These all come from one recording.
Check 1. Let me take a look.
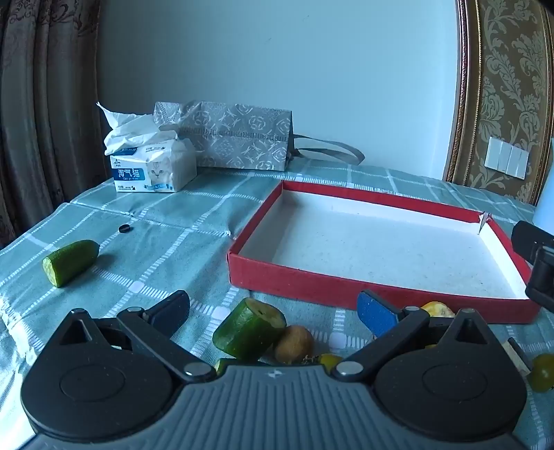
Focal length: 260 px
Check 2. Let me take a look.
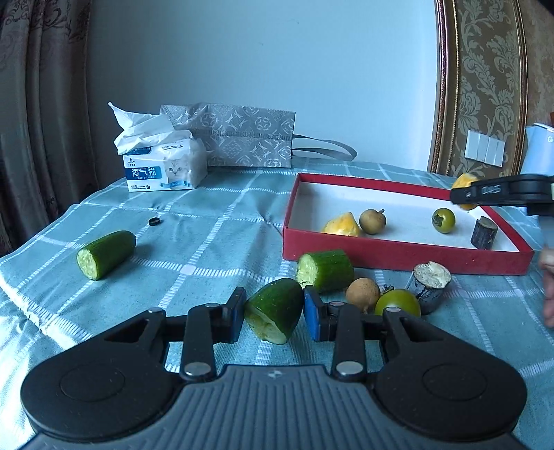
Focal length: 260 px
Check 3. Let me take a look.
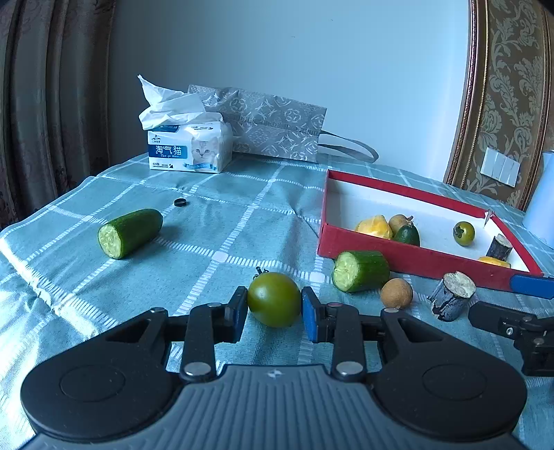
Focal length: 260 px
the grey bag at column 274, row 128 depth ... 50 centimeters
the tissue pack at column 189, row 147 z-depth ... 38 centimeters
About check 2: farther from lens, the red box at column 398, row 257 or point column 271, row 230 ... Point column 271, row 230
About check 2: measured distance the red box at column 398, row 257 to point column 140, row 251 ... 26 centimeters
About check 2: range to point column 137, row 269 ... 23 centimeters
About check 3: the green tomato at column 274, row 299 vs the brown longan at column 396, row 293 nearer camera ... The green tomato
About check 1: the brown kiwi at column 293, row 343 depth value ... 14 centimeters
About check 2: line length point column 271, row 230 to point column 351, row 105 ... 61 centimeters
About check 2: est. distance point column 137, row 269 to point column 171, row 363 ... 12 centimeters
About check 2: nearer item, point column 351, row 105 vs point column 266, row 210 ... Point column 266, row 210
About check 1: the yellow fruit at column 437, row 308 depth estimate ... 15 centimeters
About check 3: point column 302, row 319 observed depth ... 17 centimeters
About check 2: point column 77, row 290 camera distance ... 19 centimeters
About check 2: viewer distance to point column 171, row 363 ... 14 centimeters
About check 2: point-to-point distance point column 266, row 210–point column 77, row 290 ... 25 centimeters
